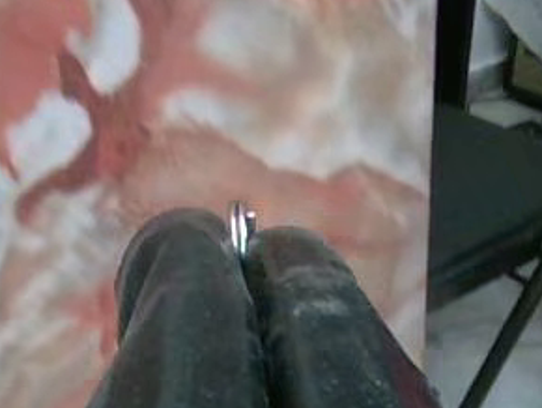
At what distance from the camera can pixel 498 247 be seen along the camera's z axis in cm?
78.8

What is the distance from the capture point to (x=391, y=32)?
0.319m

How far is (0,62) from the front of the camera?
0.721ft

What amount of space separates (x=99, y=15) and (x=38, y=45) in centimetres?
2.2

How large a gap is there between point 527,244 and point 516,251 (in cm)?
1.6

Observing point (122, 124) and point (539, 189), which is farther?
point (539, 189)

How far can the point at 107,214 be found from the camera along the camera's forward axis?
26.0cm

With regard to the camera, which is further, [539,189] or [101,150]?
[539,189]

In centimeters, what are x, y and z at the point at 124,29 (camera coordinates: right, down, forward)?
(-4.7, -5.6, 24.2)

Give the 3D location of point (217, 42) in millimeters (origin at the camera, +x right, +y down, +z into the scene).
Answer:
(-19, -56, 266)

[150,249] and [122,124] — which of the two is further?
[122,124]

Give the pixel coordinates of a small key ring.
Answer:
(240, 227)

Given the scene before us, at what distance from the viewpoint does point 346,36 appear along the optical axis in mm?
304

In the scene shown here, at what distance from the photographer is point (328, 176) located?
323 mm

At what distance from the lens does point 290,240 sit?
9.3 cm

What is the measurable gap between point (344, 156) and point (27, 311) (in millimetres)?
148

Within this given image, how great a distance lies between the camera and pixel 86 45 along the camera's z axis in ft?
0.772

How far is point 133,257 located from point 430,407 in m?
0.045
